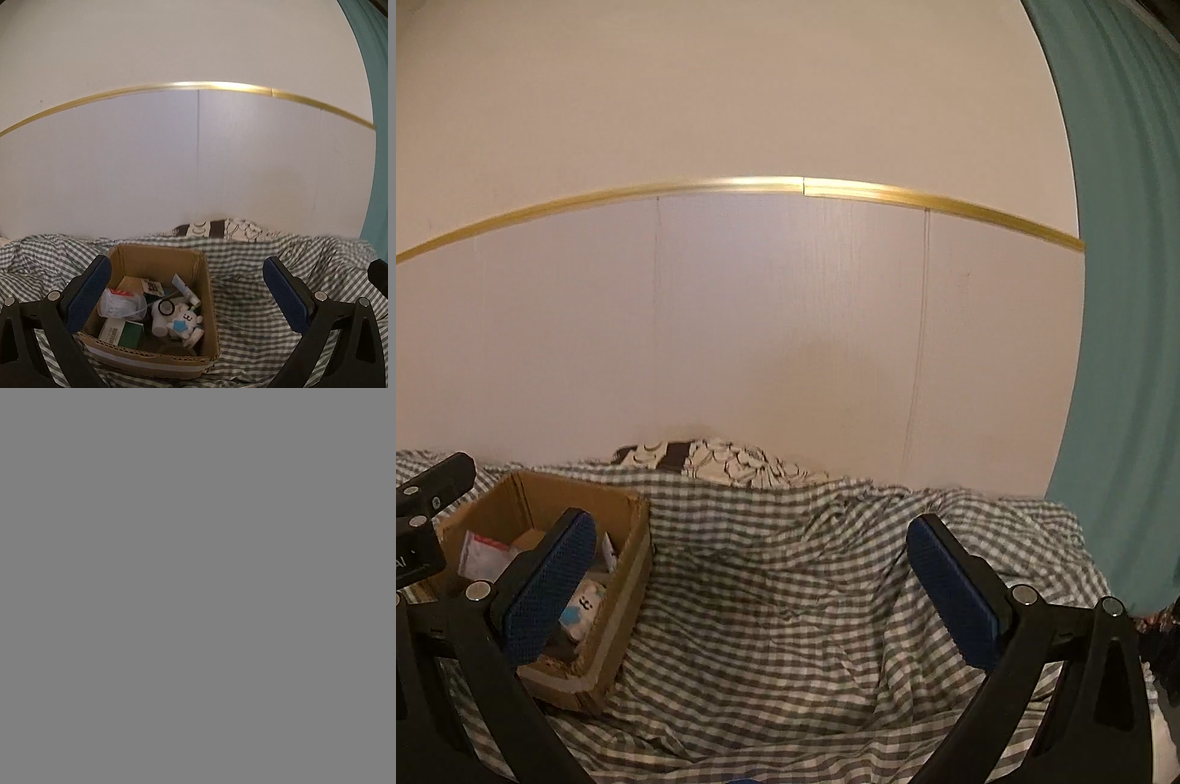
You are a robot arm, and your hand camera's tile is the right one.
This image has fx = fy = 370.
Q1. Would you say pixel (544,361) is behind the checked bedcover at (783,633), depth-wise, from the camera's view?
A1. Yes

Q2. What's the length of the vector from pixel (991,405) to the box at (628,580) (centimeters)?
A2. 57.9

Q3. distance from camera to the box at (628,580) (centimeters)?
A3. 35.8

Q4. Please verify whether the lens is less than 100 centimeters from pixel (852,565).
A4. Yes

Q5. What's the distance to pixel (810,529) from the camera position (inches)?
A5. 19.5

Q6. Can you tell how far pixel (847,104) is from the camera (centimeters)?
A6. 41.8

